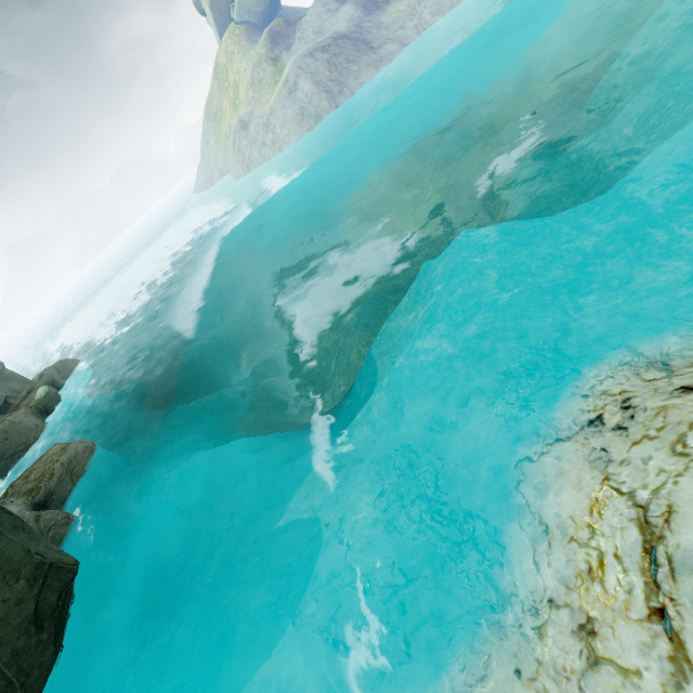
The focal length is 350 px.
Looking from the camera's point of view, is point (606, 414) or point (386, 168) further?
point (386, 168)

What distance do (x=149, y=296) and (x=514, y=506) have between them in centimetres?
6303

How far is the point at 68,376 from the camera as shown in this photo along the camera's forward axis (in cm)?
2023

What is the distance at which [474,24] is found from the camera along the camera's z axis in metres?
26.7

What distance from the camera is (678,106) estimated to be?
29.7 feet

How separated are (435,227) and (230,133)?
132ft

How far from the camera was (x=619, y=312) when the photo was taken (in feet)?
14.9

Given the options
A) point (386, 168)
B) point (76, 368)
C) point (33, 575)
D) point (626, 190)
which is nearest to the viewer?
point (33, 575)

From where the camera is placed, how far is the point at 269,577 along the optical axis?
5.38m

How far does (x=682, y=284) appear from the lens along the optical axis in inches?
168

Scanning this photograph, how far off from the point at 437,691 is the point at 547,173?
14393 mm

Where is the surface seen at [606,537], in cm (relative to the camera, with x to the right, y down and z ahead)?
(209, 154, 278)

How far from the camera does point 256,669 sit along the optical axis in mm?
4223

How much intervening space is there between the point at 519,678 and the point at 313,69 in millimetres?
37907

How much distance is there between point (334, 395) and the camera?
14984 mm

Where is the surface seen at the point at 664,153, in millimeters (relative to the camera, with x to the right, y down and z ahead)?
(5482, -3334, 5977)

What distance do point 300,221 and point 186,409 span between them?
16.9m

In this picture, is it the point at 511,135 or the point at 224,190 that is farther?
the point at 224,190

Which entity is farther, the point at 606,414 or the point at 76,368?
the point at 76,368

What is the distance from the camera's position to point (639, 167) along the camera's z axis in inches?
245

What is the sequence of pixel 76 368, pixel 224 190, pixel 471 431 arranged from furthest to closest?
pixel 224 190, pixel 76 368, pixel 471 431

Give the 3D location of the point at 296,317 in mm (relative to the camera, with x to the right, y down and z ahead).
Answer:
(-3869, -2205, 26625)

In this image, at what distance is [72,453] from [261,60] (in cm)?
4049
